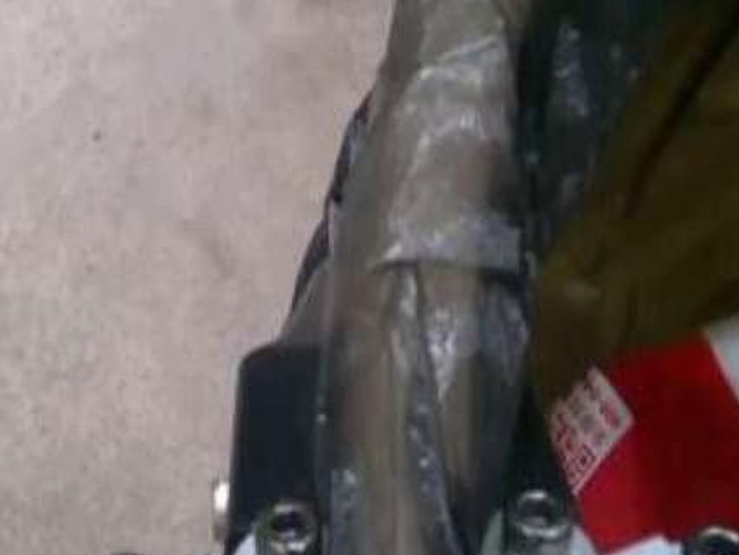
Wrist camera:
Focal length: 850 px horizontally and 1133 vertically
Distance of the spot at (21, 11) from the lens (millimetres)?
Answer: 839 millimetres.
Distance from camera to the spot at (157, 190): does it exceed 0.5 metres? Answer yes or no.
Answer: Yes.
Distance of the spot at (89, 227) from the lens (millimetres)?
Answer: 650 millimetres.
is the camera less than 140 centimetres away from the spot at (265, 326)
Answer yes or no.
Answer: Yes.
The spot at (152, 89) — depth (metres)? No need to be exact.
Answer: 0.75 metres.
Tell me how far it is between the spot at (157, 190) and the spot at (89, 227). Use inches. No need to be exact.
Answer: 2 inches.
